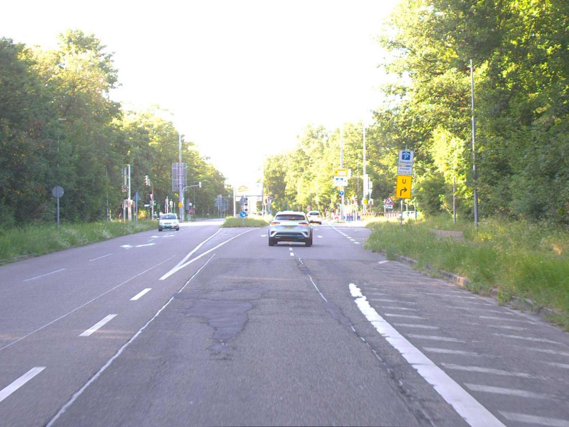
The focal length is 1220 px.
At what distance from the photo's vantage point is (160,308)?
19290 mm

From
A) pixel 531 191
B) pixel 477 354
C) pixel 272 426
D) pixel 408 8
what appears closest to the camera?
pixel 272 426

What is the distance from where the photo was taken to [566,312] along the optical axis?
18.1 metres

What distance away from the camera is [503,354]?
13.7 meters

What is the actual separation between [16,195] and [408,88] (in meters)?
25.2

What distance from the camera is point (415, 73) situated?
221 ft

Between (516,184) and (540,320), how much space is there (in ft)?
108

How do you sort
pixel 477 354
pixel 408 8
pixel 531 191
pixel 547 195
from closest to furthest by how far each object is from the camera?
pixel 477 354
pixel 547 195
pixel 531 191
pixel 408 8

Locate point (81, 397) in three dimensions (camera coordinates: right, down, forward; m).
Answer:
(-1.68, 1.51, 10.12)

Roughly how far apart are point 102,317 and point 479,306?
262 inches

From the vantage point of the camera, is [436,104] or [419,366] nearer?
[419,366]

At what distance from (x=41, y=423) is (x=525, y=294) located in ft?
43.6

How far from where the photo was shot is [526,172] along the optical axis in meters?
52.0

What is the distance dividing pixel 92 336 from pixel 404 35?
187 ft

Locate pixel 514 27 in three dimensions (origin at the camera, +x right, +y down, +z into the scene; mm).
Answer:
(7298, -5851, 38610)

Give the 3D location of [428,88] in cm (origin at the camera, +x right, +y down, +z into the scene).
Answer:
(793, -684, 6704)

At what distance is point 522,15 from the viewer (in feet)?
124

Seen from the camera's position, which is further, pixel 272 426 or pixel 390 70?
pixel 390 70

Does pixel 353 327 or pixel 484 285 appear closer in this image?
pixel 353 327

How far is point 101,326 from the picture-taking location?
16307 mm

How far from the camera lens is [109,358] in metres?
12.8

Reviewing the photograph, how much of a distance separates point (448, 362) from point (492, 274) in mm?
11018

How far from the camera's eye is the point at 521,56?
40.2m
